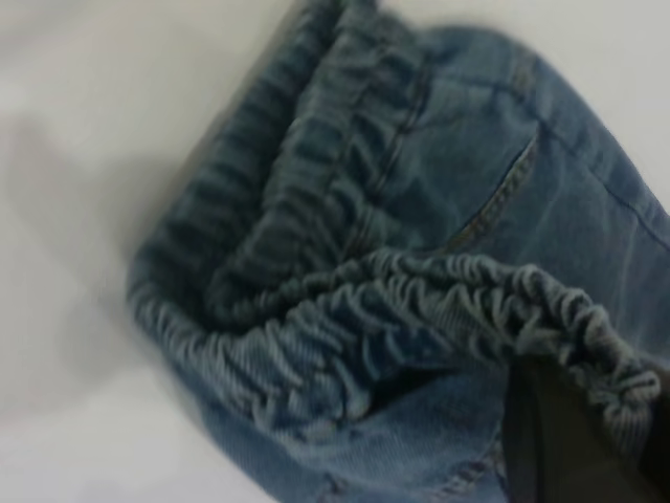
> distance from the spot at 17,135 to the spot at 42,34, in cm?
2.9 centimetres
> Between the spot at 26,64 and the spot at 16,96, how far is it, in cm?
0.9 centimetres
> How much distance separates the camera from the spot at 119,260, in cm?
20.3 centimetres
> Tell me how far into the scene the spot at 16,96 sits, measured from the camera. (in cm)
17.6 centimetres
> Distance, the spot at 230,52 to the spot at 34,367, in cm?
11.6 centimetres
